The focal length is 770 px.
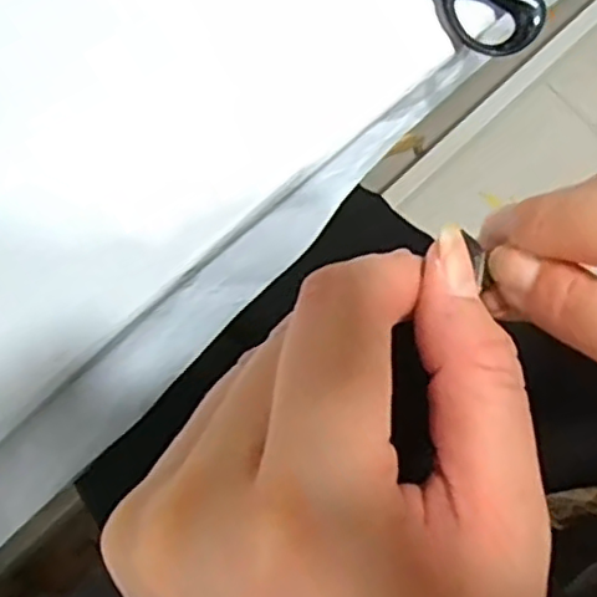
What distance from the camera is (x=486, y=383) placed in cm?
15.1

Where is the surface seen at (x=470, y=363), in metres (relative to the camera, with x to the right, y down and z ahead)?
(0.034, 0.013, 0.152)

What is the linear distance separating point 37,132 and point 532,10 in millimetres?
278

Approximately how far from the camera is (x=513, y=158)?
1.167 m

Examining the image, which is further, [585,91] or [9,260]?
[585,91]

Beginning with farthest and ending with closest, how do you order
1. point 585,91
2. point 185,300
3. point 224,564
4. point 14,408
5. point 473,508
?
point 585,91, point 185,300, point 14,408, point 473,508, point 224,564

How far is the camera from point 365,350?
13.1cm

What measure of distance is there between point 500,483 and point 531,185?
1.095 meters

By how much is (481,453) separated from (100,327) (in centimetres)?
28.0

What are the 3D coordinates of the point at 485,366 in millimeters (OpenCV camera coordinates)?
(37, 13, 151)

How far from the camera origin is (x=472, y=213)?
3.919 ft

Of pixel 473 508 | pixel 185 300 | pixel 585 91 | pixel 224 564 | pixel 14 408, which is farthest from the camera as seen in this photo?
pixel 585 91

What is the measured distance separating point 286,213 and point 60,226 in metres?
0.133

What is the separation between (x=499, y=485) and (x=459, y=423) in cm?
1.4

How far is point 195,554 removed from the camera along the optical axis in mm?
123

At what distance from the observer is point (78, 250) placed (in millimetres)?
401

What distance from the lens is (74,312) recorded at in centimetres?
39.3

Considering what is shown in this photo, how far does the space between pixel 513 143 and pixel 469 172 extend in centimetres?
7.9

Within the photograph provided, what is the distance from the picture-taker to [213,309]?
1.491 feet

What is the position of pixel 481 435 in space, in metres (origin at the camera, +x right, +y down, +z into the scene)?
(0.036, 0.026, 0.149)

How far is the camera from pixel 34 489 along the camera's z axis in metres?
0.469

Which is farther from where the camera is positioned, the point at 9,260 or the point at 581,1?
the point at 581,1

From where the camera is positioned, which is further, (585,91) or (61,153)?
(585,91)
